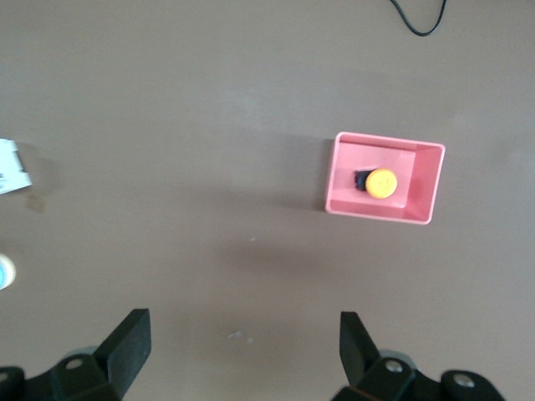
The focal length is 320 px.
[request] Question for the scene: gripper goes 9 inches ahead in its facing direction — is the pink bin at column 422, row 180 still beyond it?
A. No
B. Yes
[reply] B.
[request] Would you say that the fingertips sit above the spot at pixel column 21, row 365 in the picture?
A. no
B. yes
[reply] B.
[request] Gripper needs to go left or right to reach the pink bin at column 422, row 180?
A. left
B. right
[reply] B.
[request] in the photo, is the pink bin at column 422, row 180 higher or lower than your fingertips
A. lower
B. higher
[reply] B.
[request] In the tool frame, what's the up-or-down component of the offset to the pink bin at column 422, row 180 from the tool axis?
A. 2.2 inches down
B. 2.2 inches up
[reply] B.
